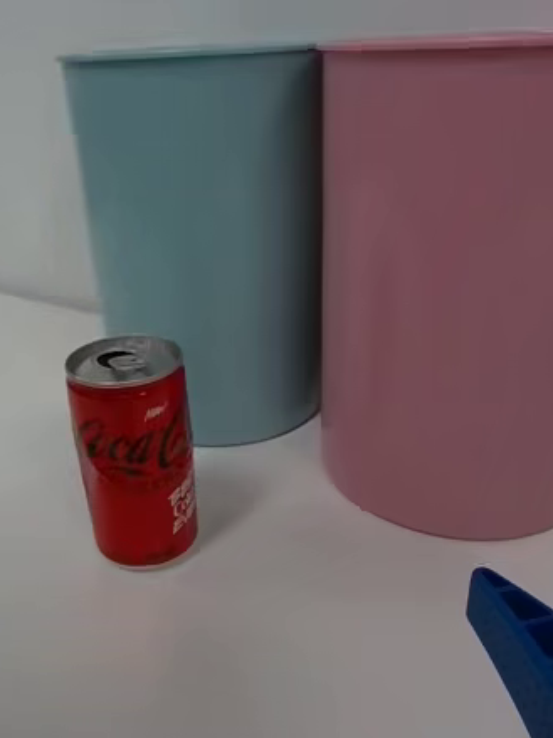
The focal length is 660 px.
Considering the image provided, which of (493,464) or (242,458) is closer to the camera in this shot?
(493,464)

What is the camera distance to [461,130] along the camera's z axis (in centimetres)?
25.1

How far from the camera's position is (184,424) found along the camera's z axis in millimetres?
295

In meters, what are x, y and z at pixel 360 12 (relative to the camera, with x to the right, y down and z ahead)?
(0.049, -0.212, 0.410)

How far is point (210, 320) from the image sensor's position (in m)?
0.376

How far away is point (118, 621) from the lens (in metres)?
0.283

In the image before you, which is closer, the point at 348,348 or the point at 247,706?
the point at 247,706

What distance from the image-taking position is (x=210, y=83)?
0.315 meters

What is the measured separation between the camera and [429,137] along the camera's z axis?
258 mm

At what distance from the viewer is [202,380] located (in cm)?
39.2

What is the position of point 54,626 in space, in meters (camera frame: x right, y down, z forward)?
(-0.098, 0.114, 0.279)

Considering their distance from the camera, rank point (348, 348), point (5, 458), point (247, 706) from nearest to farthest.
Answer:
point (247, 706) < point (348, 348) < point (5, 458)

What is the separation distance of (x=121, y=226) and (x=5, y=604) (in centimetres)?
20.6

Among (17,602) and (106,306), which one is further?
(106,306)

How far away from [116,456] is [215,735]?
11.8 centimetres

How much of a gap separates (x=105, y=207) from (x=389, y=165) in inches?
6.60

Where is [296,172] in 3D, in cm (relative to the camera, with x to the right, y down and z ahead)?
(1.0, -10.3, 35.4)

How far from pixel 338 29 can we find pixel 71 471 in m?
0.316

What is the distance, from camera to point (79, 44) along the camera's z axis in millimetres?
515

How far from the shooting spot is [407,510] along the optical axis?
336 millimetres

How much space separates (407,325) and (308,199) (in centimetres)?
10.8

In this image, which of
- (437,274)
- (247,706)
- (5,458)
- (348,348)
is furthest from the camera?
(5,458)
